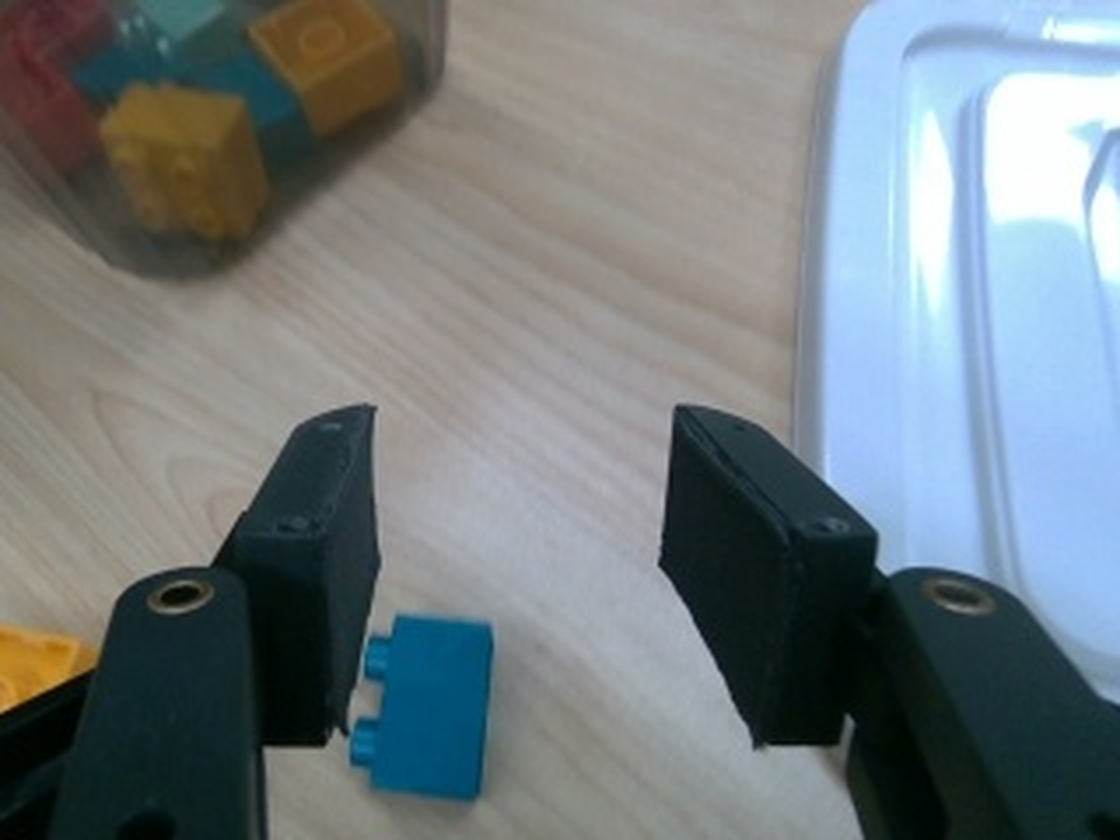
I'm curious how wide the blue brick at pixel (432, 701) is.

20 mm.

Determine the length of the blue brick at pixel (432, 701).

30 mm.

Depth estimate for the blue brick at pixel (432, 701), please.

140 mm.

